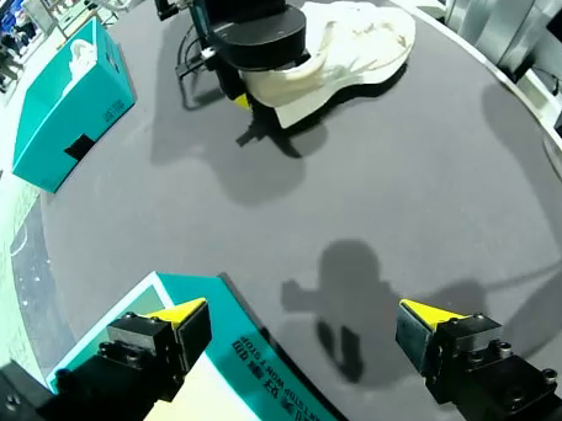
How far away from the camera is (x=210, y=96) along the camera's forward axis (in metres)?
0.411

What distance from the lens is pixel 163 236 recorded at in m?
0.355

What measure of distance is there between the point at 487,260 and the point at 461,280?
0.051 m

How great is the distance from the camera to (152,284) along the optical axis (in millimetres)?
193

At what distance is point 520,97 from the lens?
12.36 inches

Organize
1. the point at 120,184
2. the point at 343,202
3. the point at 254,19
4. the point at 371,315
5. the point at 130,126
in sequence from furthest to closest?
the point at 130,126 → the point at 120,184 → the point at 343,202 → the point at 371,315 → the point at 254,19

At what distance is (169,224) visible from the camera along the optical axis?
0.358 meters

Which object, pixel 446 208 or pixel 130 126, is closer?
pixel 446 208

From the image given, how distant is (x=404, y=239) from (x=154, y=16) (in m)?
0.892

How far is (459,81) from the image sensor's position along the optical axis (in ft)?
1.124

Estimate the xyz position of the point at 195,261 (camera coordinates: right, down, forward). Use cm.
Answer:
(-11.7, 6.8, 33.7)

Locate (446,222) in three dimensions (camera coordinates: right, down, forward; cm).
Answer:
(21.5, 1.5, 29.1)

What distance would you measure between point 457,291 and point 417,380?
0.425ft

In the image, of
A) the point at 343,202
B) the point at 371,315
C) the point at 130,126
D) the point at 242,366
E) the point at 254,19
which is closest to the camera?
the point at 254,19

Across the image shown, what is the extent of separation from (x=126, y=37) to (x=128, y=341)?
0.881 m

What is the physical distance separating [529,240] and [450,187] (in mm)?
164

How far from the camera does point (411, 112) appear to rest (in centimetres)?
34.0

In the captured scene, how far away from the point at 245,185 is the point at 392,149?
0.208 meters

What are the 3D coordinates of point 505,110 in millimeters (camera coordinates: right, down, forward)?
(398, -187, 314)

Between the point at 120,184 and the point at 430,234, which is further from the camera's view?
the point at 120,184

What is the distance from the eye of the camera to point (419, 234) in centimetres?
29.4

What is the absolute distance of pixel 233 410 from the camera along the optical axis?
10.64 inches

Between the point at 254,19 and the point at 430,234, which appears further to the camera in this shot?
the point at 430,234
